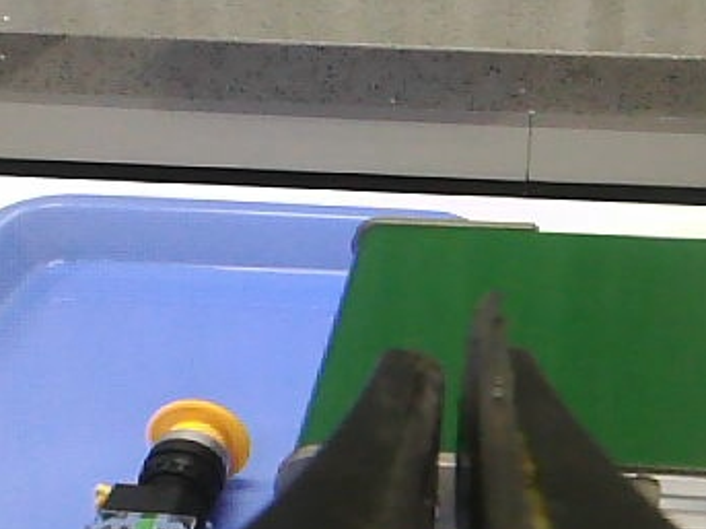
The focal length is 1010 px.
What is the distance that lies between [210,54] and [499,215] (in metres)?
0.198

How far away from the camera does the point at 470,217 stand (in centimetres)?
60.1

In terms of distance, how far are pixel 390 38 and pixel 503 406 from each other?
0.528m

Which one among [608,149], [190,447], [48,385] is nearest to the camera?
[190,447]

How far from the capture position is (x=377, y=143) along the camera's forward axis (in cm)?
62.6

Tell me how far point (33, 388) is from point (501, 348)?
384 millimetres

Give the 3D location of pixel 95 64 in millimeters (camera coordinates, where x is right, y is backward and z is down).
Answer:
(-154, -623, -121)

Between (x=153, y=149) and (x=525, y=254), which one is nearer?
(x=525, y=254)

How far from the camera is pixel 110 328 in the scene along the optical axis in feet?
1.645

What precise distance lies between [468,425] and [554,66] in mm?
498

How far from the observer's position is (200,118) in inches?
25.00

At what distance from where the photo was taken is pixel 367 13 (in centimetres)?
64.8

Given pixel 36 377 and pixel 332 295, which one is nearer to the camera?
pixel 36 377

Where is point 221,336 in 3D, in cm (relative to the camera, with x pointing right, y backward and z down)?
(-6.1, -49.0, 3.3)

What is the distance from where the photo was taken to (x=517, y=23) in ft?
2.056

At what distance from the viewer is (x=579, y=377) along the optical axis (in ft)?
1.120

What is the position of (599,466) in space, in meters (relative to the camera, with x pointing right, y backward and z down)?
(0.021, -0.085, 0.017)

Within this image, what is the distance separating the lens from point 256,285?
0.532m

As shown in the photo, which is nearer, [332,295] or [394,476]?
[394,476]

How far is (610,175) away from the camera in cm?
61.3

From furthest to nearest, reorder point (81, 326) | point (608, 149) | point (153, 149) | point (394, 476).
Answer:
point (153, 149)
point (608, 149)
point (81, 326)
point (394, 476)

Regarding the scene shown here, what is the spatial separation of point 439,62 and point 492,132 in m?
0.056

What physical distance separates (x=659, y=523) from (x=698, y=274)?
0.342 meters
